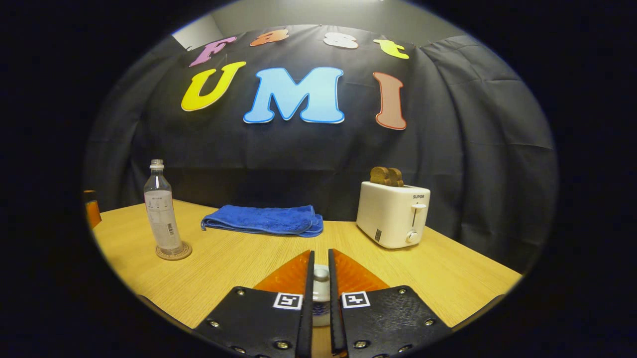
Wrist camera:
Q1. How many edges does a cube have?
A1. Twelve

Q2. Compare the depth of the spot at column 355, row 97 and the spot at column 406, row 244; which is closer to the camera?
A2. The spot at column 406, row 244.

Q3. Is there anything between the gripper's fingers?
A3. A pale, rounded object, though it's unclear if it's held

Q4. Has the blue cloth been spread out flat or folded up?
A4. The blue cloth is folded up.

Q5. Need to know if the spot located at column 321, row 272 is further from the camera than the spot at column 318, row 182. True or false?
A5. False.

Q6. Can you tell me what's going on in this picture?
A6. A gripper with black and orange fingers faces a wooden table with a clear bottle, a folded blue cloth and a white toaster holding bread, in front of a black curtain decorated with colourful letters.

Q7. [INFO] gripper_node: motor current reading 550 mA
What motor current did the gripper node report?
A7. 550 mA

